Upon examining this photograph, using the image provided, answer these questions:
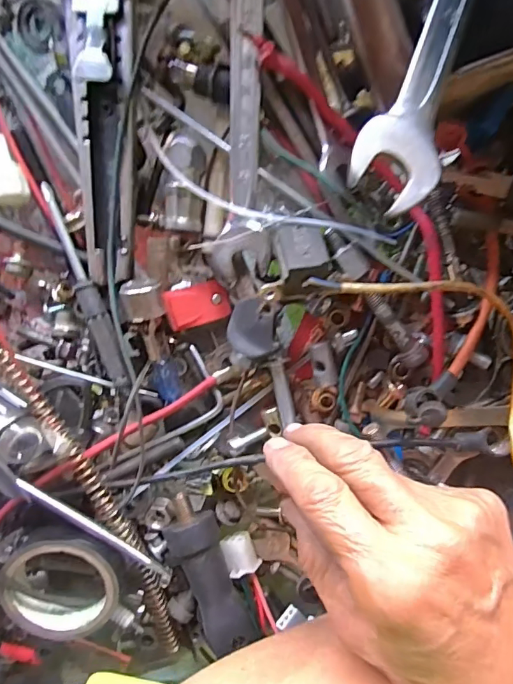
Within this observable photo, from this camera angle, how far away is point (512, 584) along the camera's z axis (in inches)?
6.18

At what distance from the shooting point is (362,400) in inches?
9.19

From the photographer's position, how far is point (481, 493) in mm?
172

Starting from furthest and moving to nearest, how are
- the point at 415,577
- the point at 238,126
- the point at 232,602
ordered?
the point at 232,602, the point at 238,126, the point at 415,577

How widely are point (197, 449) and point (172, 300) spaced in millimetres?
78

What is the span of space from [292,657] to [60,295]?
0.204 meters

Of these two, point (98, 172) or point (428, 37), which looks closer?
point (428, 37)

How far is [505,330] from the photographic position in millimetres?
208

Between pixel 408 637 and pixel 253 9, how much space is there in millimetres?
248

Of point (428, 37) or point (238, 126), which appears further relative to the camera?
point (238, 126)

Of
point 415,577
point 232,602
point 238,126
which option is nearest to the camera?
point 415,577

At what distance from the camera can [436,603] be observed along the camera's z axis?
14.0 centimetres

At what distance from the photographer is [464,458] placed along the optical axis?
231 mm

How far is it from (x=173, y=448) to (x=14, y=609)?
0.356 feet

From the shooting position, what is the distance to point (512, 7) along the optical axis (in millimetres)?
168

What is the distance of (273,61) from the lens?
196mm

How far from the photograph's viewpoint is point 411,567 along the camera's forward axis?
14.3cm

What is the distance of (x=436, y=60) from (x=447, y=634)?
0.629 ft

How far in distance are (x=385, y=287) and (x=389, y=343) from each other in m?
0.042

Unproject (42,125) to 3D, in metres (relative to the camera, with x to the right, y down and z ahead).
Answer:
(-0.098, -0.098, 0.234)

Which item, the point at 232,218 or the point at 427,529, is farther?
the point at 232,218

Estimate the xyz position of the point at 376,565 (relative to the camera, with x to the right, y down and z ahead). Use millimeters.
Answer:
(41, 77, 146)

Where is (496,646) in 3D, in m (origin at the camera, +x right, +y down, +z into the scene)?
(0.086, 0.109, 0.146)
